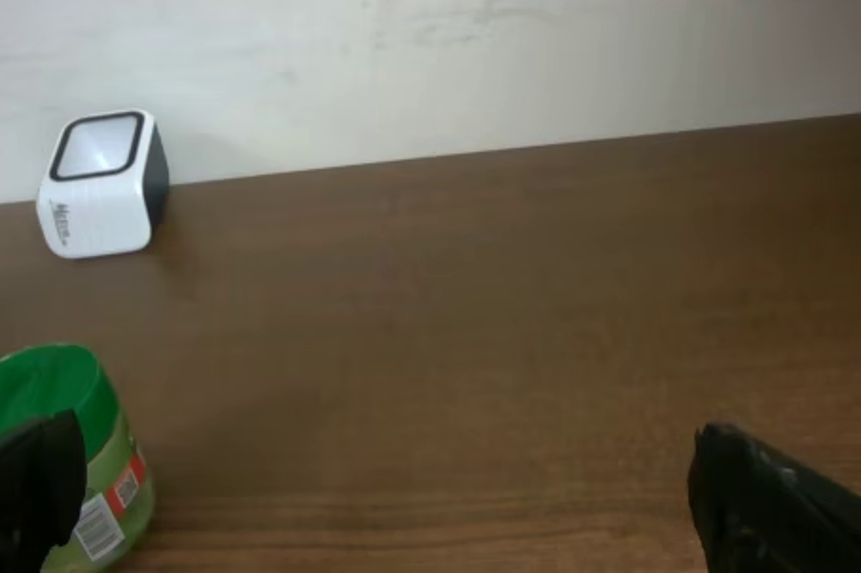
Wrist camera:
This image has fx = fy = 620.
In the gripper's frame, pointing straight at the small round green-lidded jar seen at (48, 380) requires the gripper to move down.
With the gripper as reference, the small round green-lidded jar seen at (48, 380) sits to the left.
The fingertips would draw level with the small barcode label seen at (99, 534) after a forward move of 4.2 in.
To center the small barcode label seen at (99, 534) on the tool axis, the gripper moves 4.5 in left and 5.9 in down.
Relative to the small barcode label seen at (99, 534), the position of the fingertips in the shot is higher.
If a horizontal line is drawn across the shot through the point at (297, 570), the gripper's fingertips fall above it.
